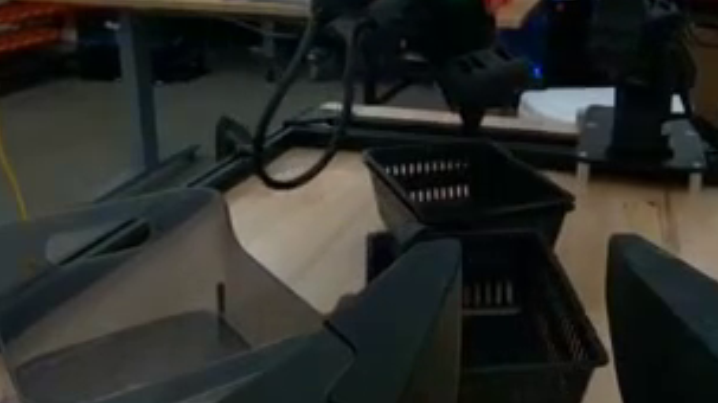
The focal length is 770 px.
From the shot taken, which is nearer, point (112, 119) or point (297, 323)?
point (297, 323)

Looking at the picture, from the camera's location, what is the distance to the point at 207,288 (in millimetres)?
514

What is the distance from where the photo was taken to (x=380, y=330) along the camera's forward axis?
0.08 m

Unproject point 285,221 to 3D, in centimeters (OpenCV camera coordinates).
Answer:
(-5.7, 1.5, 64.1)

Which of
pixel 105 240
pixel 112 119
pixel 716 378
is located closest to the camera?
pixel 716 378

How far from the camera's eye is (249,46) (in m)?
5.14

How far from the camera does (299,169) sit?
0.76 meters

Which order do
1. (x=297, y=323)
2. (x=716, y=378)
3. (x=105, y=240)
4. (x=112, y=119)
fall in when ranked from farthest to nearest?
(x=112, y=119), (x=105, y=240), (x=297, y=323), (x=716, y=378)

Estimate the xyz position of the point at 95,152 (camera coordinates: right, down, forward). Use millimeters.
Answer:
(-1101, -216, 3462)

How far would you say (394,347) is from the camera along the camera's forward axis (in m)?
0.07

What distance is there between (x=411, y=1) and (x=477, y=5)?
4.8 cm

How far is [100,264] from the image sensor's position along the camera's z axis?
48.0 cm

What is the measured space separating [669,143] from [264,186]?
391mm

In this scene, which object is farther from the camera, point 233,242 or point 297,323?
point 233,242

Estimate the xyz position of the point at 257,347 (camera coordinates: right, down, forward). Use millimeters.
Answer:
(-57, 84, 467)

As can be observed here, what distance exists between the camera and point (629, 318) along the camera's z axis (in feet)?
0.30

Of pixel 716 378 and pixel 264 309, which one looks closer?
pixel 716 378

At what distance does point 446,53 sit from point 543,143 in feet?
1.00

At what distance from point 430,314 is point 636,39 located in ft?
2.12

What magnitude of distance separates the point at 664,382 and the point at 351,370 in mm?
37

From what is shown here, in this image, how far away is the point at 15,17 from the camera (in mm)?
4447

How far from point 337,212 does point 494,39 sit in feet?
0.68

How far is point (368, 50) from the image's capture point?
0.54 m
